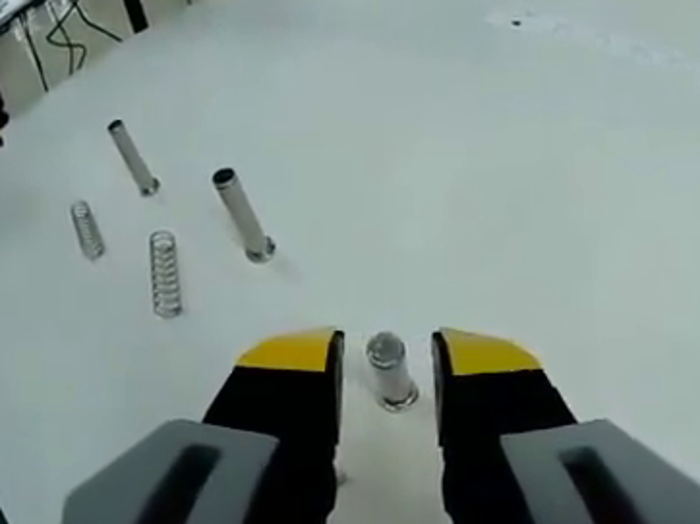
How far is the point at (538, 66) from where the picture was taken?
Depth: 13.0 inches.

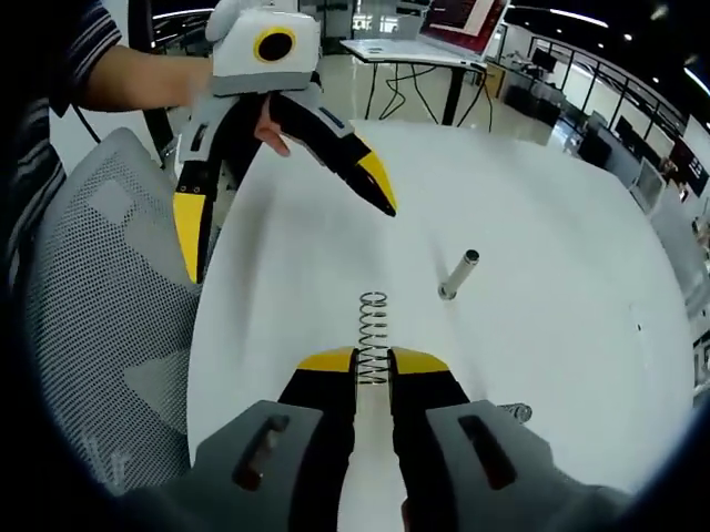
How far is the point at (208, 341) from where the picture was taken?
Depth: 6.3 inches.

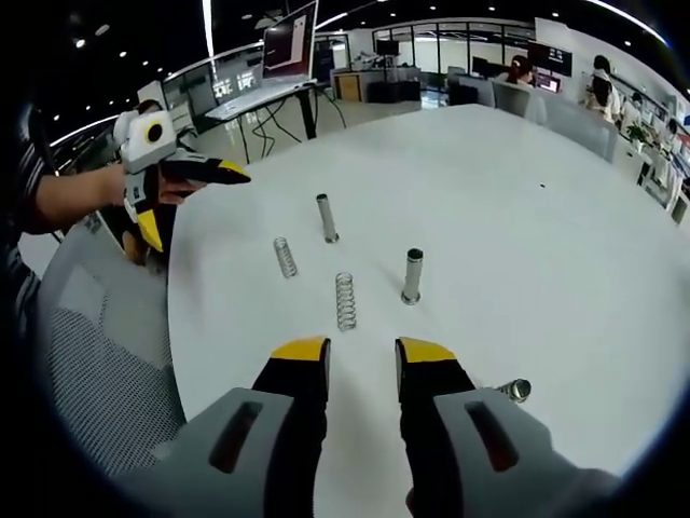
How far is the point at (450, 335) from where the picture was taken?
Depth: 6.8 inches.

